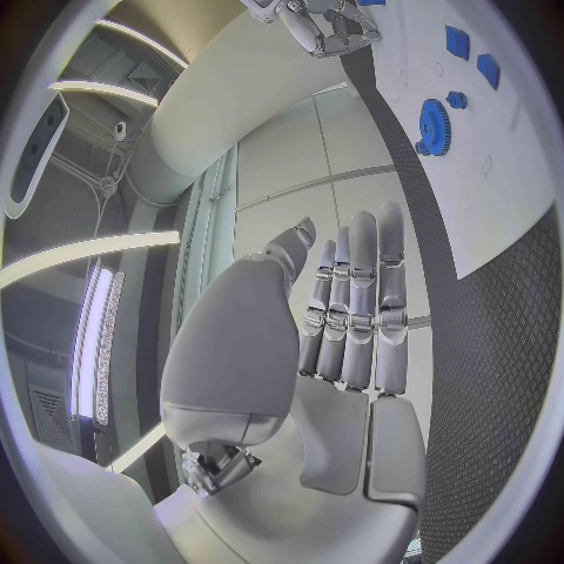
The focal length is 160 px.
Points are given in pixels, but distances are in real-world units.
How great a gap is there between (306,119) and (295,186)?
28.51 inches

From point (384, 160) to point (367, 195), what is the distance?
318 mm

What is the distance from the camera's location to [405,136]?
0.655ft

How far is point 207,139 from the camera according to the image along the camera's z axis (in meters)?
1.164

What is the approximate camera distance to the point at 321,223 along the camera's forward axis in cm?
121.7

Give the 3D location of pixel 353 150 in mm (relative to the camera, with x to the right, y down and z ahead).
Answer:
(592, -926, 1126)

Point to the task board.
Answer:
(494, 176)

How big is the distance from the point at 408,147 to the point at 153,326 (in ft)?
6.964

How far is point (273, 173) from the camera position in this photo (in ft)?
4.823

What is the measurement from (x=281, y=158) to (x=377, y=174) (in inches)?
36.94

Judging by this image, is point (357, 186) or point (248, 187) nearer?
point (357, 186)

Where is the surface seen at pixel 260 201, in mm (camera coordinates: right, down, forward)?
(-242, -663, 1500)

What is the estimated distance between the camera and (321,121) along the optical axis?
1283 millimetres

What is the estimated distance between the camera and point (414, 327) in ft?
2.737

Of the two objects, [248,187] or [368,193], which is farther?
[248,187]

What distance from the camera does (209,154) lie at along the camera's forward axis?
131.3cm

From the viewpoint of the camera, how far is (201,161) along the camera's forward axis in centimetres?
136.0
